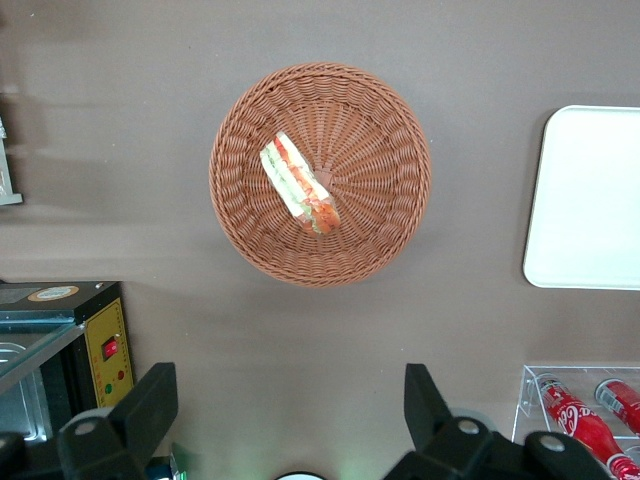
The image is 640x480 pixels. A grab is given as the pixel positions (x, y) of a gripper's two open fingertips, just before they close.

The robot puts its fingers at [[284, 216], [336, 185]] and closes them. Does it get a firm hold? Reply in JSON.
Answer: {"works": true}

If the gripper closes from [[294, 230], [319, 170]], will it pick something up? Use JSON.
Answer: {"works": true}

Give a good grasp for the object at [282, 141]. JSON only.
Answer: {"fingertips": [[273, 207], [327, 170]]}

